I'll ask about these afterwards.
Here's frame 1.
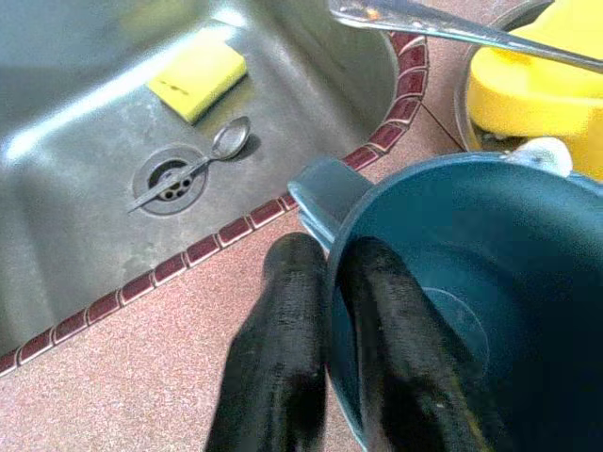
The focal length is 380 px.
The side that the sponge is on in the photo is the left.
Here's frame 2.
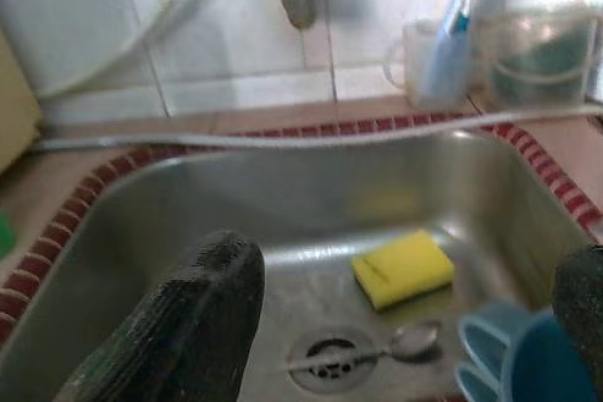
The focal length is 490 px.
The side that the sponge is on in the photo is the right.
